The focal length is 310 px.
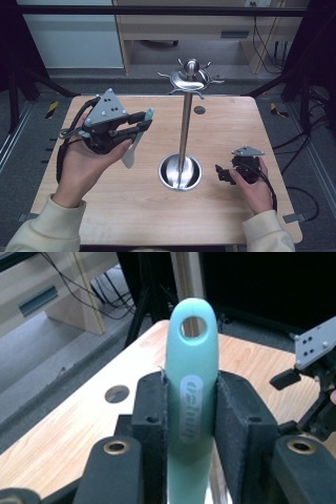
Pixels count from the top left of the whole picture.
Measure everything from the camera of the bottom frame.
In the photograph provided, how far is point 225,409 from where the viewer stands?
9.3 cm

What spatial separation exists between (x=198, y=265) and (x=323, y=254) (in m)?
1.272

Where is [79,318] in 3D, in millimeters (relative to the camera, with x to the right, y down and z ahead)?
(-528, -353, 1860)

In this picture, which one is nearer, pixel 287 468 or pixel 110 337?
pixel 287 468

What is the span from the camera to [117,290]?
2.080m

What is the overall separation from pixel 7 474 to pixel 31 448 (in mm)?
54

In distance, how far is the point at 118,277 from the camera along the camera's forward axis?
2.107 metres

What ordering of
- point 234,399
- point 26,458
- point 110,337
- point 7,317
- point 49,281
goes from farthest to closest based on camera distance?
1. point 110,337
2. point 49,281
3. point 7,317
4. point 26,458
5. point 234,399

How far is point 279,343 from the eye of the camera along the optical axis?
159.4cm

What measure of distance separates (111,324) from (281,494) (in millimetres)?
1900

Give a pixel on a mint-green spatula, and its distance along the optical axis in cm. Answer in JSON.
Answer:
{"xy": [192, 424], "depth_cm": 11.2}

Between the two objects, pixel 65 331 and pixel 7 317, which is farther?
pixel 65 331

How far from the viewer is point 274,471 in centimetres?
7.3

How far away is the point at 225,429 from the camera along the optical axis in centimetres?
9.4

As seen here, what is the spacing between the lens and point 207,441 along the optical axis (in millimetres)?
117

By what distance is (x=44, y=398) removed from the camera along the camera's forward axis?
4.966 ft

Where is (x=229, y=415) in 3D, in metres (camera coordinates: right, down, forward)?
(0.017, 0.011, 0.089)

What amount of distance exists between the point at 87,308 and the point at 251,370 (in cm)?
136.3
